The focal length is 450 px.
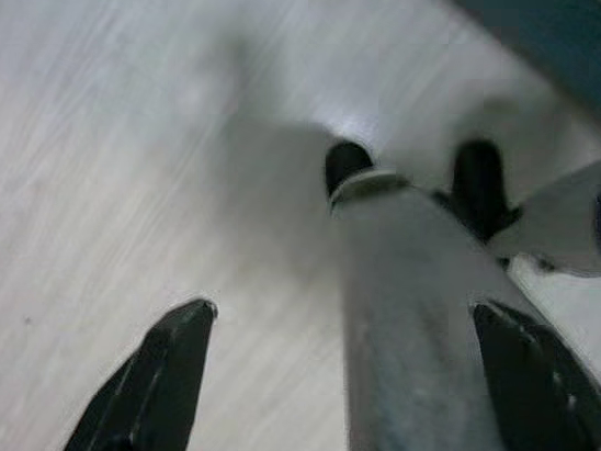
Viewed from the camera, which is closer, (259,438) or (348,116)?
(348,116)

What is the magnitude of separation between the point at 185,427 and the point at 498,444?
0.067 metres

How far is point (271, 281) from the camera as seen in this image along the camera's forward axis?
1.957 feet

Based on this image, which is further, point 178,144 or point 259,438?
point 259,438

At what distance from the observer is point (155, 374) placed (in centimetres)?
7.8

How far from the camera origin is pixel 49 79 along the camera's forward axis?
0.519m

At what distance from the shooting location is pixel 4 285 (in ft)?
1.930

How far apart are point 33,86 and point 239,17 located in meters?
0.250

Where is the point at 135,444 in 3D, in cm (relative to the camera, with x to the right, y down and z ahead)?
(-2.5, 3.4, 6.8)

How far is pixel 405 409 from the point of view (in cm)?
10.5

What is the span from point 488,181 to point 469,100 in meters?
0.102

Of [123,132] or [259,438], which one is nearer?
[123,132]

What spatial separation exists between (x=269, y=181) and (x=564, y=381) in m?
0.507

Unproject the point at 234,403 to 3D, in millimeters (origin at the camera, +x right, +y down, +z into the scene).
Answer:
(-96, 258, 642)

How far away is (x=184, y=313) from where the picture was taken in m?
0.099

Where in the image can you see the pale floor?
(88, 138)

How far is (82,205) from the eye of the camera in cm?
56.5

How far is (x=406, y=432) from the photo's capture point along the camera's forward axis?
0.329 ft
